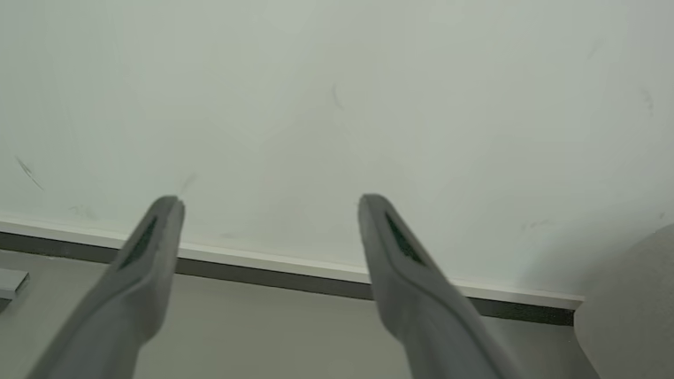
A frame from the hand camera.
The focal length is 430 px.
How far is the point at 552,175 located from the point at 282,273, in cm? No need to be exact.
45
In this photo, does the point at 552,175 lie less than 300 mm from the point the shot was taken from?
No
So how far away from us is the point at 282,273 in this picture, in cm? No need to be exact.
76
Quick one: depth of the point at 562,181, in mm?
712
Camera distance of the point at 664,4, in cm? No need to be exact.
58
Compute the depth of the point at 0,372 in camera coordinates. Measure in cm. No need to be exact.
51
